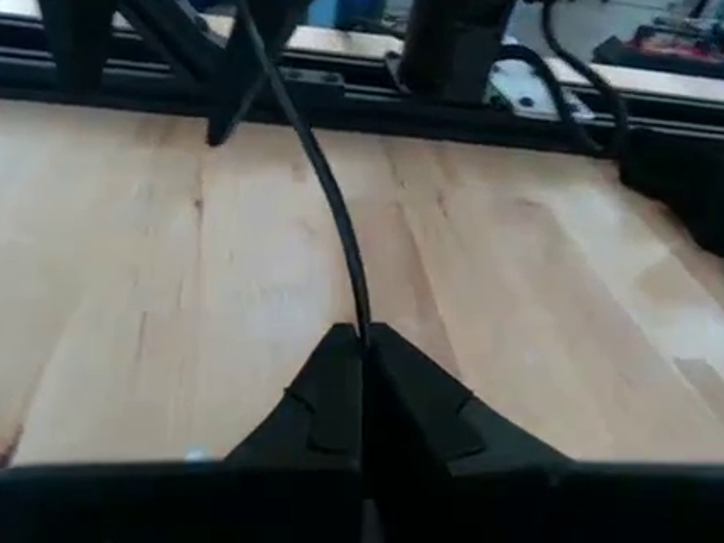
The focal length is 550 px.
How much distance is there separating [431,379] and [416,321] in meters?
0.106

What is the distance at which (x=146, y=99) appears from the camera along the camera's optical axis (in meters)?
0.267

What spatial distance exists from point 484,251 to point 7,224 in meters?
0.180

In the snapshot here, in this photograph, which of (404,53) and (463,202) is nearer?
(463,202)

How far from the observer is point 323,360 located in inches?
3.38

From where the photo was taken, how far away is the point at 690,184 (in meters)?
0.294

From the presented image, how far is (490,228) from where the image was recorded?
241mm

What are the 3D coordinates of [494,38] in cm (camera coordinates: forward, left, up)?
(30.6, -7.2, 12.8)

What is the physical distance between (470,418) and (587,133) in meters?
0.294

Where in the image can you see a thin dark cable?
[329, 192]

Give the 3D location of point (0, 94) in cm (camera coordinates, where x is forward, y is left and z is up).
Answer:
(25.4, 17.8, 8.7)

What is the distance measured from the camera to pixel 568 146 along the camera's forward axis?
320 millimetres

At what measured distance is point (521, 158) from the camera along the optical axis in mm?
298

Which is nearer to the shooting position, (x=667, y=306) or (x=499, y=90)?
(x=667, y=306)

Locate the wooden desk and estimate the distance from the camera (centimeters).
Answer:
(31, 294), 16.4 centimeters

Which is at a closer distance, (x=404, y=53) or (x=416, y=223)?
(x=416, y=223)

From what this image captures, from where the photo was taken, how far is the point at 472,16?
29.7 centimetres

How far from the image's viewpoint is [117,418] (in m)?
0.140

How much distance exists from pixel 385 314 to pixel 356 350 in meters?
0.095
